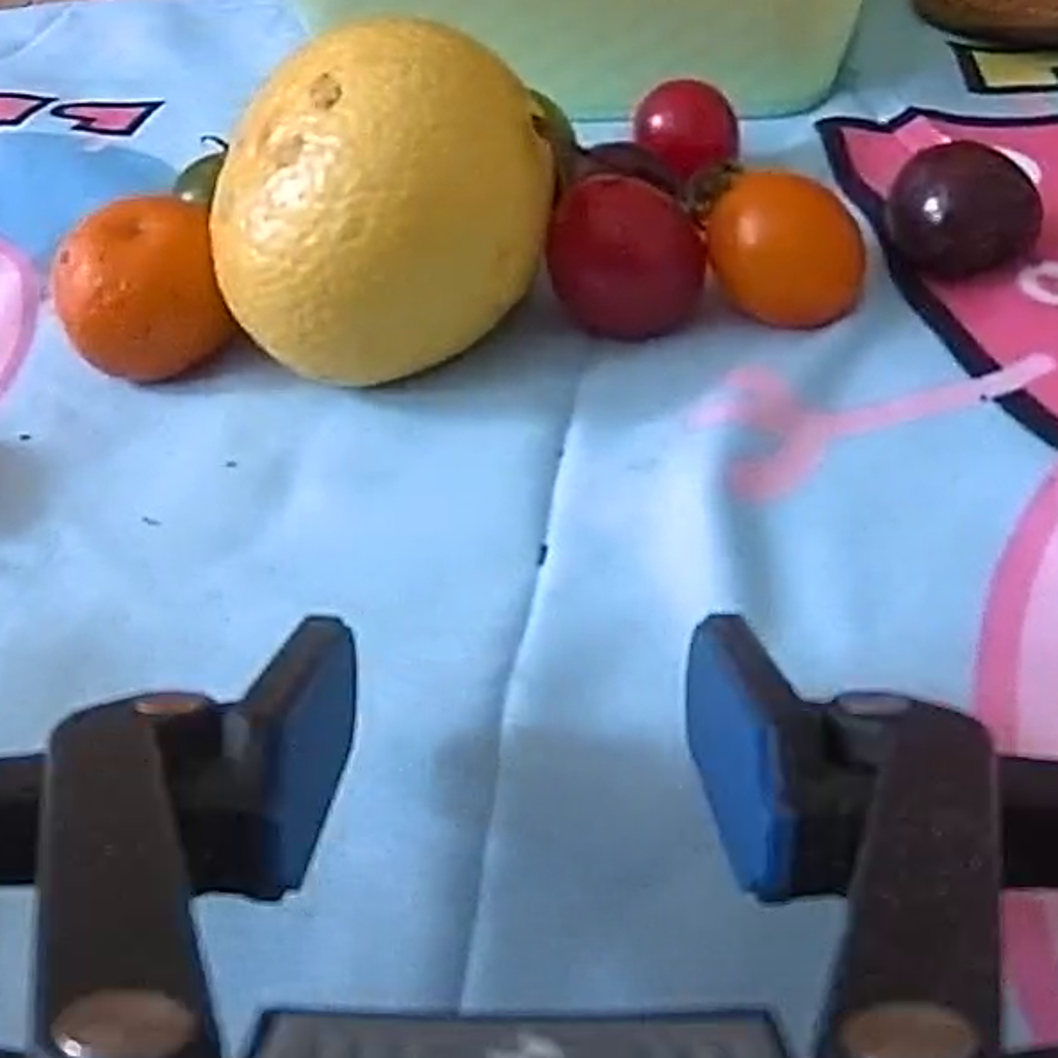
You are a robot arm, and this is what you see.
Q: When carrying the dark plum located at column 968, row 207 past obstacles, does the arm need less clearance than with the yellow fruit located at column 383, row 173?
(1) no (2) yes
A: 2
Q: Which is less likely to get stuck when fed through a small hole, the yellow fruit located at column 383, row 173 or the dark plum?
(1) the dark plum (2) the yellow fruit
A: 1
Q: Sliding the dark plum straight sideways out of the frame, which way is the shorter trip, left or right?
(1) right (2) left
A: 1
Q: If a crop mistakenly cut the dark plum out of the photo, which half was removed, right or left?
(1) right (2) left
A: 1
